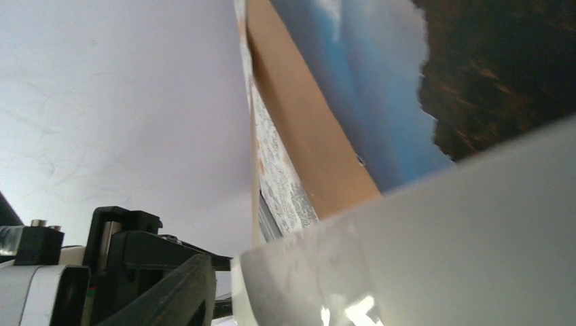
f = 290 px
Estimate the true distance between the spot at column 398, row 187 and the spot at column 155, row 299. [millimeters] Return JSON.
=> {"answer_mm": 104}
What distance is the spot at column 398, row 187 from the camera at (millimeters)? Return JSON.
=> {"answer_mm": 129}
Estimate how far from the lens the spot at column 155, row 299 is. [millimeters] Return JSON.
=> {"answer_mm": 61}
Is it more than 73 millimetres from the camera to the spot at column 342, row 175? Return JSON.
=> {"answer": true}
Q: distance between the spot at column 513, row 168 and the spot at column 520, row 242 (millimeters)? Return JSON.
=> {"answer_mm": 18}
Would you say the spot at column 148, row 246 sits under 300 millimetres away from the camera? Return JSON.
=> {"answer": true}
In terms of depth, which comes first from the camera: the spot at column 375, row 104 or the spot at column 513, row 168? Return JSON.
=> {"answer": "spot at column 513, row 168"}
